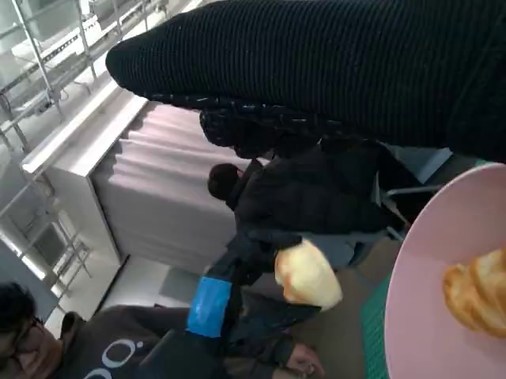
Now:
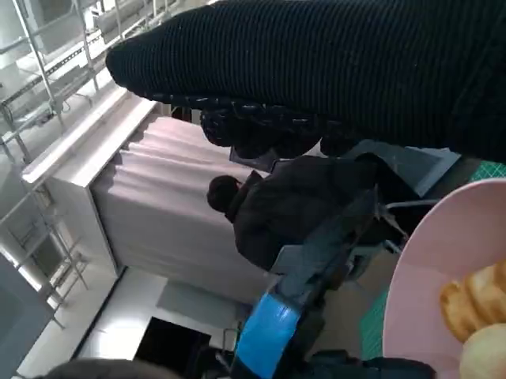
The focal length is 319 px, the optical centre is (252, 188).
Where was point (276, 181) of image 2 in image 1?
[276, 168]
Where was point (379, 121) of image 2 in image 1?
on the gripper
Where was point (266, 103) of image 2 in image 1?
on the gripper
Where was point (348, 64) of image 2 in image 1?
on the gripper
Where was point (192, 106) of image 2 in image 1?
on the gripper
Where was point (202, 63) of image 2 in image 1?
on the gripper
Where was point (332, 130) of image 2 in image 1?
on the gripper
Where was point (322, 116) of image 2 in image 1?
on the gripper
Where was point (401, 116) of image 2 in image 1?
on the gripper
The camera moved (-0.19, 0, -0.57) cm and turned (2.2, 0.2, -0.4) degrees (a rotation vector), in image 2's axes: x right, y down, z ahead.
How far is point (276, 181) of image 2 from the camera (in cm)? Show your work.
In image 1: (276, 168)
Lens distortion: small
Without the rotation = (276, 168) rotated by (-2.2, -0.2, 0.4) degrees = (275, 180)
Disparity in x = 275 − 276 = -1 px, too small to triangulate
Depth ≈ 113.9 cm
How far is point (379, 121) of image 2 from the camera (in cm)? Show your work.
In image 1: it moves with the camera, so can't triangulate
Depth ≈ 6.8 cm
